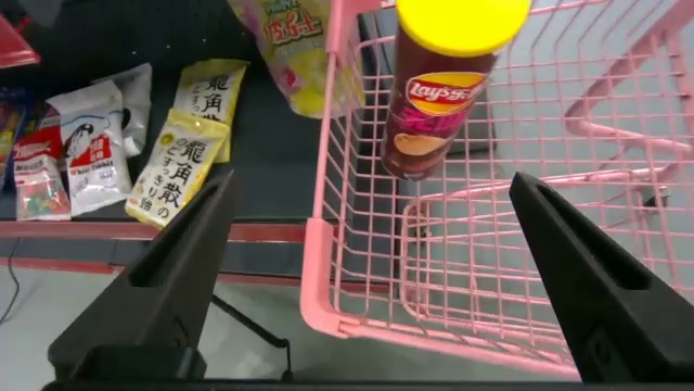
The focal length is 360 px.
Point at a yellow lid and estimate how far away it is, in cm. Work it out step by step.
Position in the image: (457, 27)
Endpoints: (403, 28), (518, 28)
Span in the image = 518 − 403 = 115 px
True span ≈ 5.7 cm
Distance = focal length × true span ÷ span in the image = 360 × 5.7 ÷ 115 = 17.8 cm
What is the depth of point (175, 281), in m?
0.078
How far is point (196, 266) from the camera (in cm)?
8.9
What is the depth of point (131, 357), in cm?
6.0
